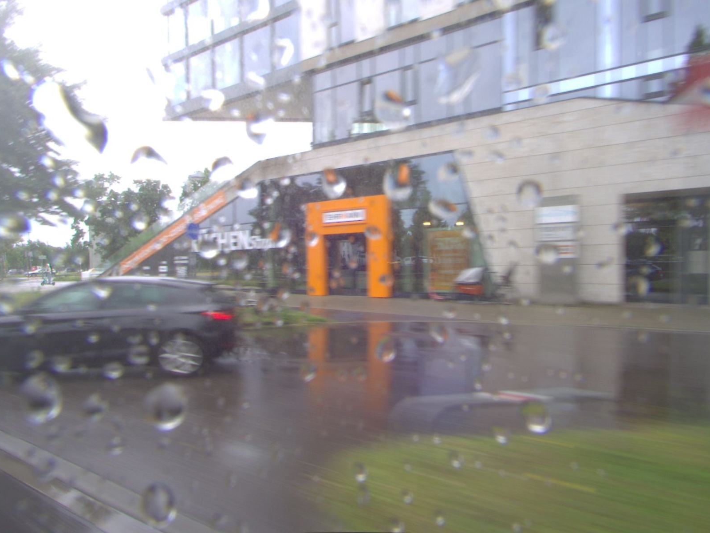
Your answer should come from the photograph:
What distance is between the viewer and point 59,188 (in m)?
13.8

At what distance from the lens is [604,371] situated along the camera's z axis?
1386cm

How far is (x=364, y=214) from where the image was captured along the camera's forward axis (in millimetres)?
18215

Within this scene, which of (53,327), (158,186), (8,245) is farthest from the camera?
(158,186)

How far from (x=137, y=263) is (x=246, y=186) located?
11.8 metres

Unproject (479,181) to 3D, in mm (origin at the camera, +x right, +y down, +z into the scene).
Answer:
(4558, -2957, 15983)

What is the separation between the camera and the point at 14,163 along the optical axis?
14.0m

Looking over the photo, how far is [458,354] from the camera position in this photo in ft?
25.4

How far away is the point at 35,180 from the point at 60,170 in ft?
6.78

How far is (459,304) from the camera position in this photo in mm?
15110

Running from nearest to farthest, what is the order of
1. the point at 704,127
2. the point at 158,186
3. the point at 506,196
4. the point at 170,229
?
the point at 704,127 → the point at 506,196 → the point at 170,229 → the point at 158,186

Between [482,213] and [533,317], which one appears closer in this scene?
[533,317]

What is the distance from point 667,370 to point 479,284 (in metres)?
8.48

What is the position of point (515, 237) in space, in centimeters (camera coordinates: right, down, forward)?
(564, -97, 1536)

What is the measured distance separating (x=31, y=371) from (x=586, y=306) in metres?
14.4

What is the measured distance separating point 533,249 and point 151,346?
504 inches

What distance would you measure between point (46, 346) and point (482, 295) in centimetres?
1281

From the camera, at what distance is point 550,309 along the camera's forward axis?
1352cm

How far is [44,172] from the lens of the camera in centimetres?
1353

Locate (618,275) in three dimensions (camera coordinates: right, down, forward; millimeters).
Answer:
(8283, 260, 13728)

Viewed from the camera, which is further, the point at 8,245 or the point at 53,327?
the point at 8,245

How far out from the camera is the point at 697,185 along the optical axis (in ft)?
41.6

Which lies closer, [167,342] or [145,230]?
[167,342]
